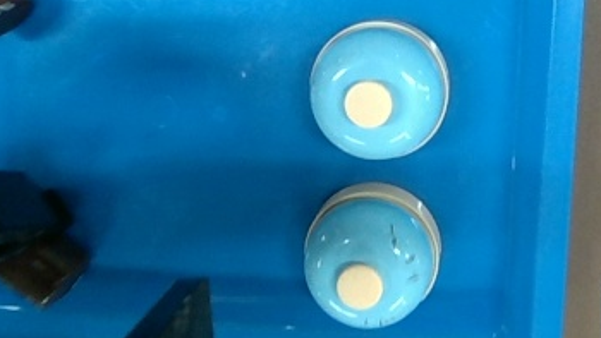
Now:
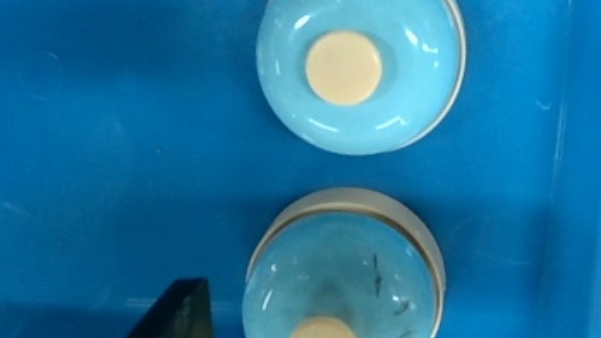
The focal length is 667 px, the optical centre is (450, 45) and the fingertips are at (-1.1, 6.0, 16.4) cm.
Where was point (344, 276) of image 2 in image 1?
[372, 240]
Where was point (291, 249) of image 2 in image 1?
[335, 223]
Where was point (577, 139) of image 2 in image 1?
[525, 146]
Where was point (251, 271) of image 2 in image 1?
[309, 238]
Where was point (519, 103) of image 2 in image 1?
[487, 120]
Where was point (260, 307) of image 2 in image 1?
[316, 260]
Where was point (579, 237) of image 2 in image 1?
[528, 213]
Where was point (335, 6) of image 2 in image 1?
[361, 64]
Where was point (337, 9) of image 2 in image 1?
[362, 66]
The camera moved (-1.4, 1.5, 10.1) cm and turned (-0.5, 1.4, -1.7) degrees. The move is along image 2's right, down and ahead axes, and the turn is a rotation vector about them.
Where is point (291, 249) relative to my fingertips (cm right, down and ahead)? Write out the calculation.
Match in image 1: (335, 223)
Lens distortion: small
With the camera's turn undone = (335, 223) rotated by (0.5, -1.4, 1.7) degrees = (313, 214)
Parallax in y = 214 - 249 = -35 px
Pixels from centre = 214 - 45 = 169 px
Depth = (focal length * move down - pixels from centre * move ahead) / parallax = (667 * 1.5 - 169 * 10.1) / (-35) = (1000.5 - 1706.9) / (-35) = -706.4 / (-35) = 20.2 cm
Right of the camera = (x - centre x) * depth / focal length = (291 - 450) * 20.2 / 667 = -4.8 cm
Down from the camera = (y - centre y) * depth / focal length = (249 - 45) * 20.2 / 667 = 6.2 cm
From the fingertips = (right, down, depth) - fingertips = (-4.8, 6.2, 20.2) - (-1.1, 6.0, 16.4) = (-3.7, 0.2, 3.8) cm
Would the fingertips close on that exact spot? no
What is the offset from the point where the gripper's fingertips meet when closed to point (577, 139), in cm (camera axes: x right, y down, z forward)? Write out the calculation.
Match in image 1: (525, 146)
Lens distortion: small
With the camera's turn undone = (525, 146) rotated by (0.5, -1.4, 1.7) degrees = (506, 142)
Parallax in x = 506 - 577 = -71 px
Pixels from centre = 506 - 450 = 56 px
Depth = (focal length * move right - pixels from centre * move ahead) / parallax = (667 * (-1.4) - 56 * 10.1) / (-71) = (-933.8 - 565.6) / (-71) = -1499.4 / (-71) = 21.1 cm
Right of the camera = (x - centre x) * depth / focal length = (577 - 450) * 21.1 / 667 = 4.0 cm
Down from the camera = (y - centre y) * depth / focal length = (139 - 45) * 21.1 / 667 = 3.0 cm
From the fingertips = (right, down, depth) - fingertips = (4.0, 3.0, 21.1) - (-1.1, 6.0, 16.4) = (5.1, -3.0, 4.7) cm
Would the fingertips close on that exact spot? no
